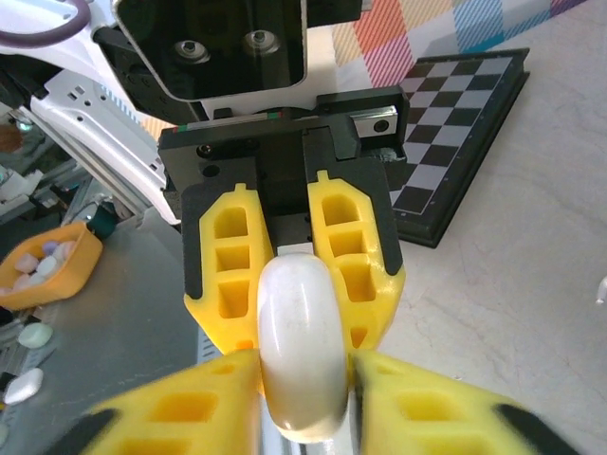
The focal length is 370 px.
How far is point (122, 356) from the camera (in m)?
0.56
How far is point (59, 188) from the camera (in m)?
1.17
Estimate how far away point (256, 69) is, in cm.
10.0
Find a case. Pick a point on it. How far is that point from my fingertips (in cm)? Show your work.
Where the fingertips would meet: at (305, 369), depth ~ 9.3 cm
Case: at (299, 332), depth ~ 8.2 cm
Ahead = object depth - fingertip depth = 8.2 - 9.3 = -1.1 cm
Right of the fingertips ~ -0.1 cm
Down from the fingertips ~ -1.2 cm
Total distance = sqrt(ahead**2 + right**2 + down**2) = sqrt((-1.1)**2 + (-0.1)**2 + (-1.2)**2) = 1.6 cm
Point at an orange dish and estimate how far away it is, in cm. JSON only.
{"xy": [83, 254], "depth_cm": 73.7}
